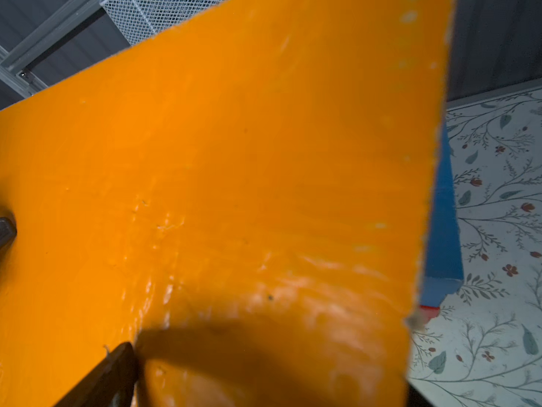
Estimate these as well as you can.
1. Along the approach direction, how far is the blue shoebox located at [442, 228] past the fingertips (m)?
About 0.140 meters.
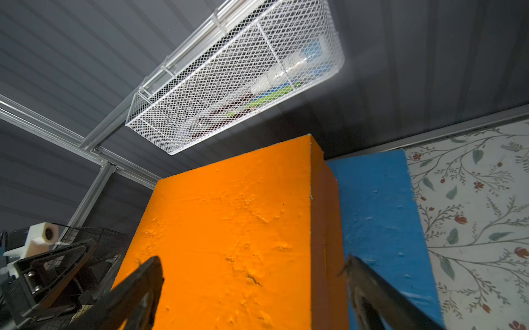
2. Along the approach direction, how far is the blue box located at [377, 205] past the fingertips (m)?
About 0.127 meters.
